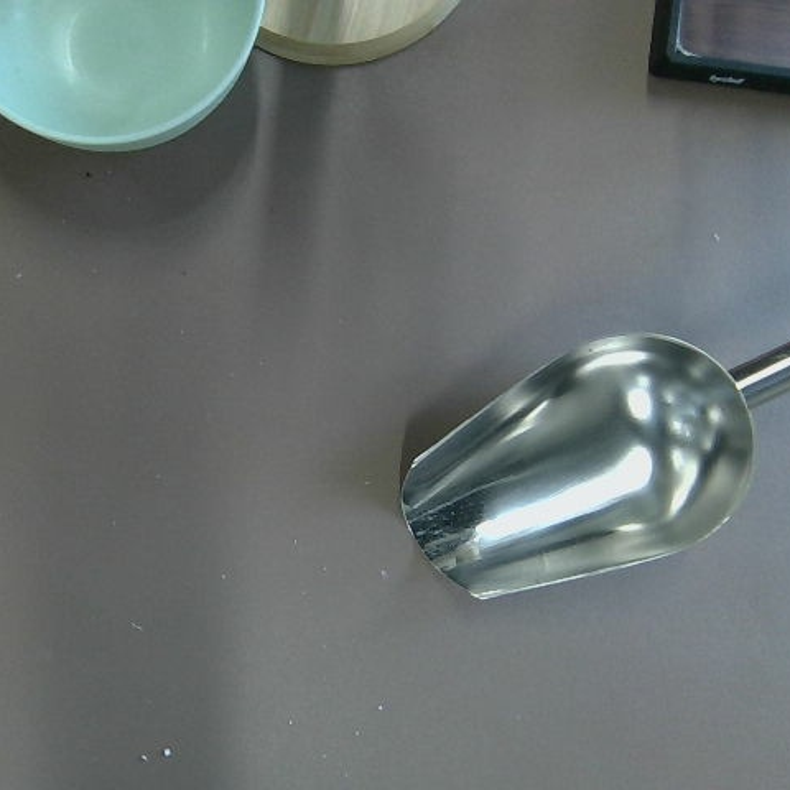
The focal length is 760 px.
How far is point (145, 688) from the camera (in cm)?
35.9
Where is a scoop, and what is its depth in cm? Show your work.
Pixel: (609, 460)
Edges: (402, 503), (751, 420)
Size in pixels = √((751 - 402)² + (503 - 420)²) = 359 px
Actual size ≈ 15.4 cm
Distance from the camera = focal length · actual size / size in pixels = 760 · 15.4 / 359 = 32.6 cm
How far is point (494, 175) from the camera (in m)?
0.363
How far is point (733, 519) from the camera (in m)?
0.360
